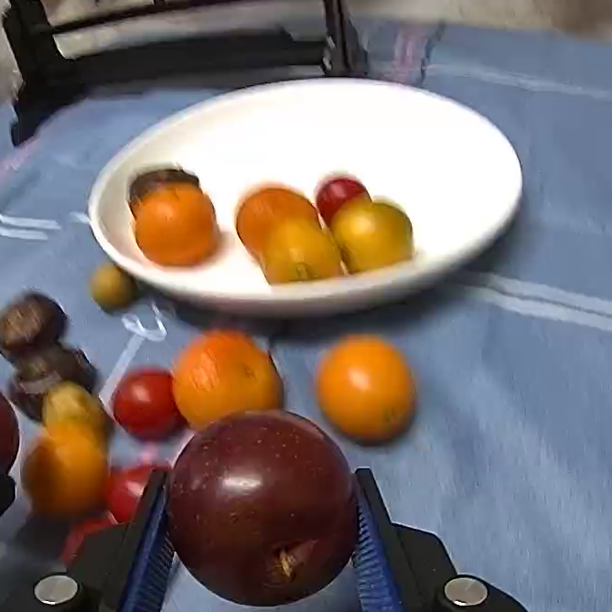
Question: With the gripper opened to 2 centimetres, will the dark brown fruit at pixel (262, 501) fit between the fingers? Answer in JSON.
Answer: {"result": false}

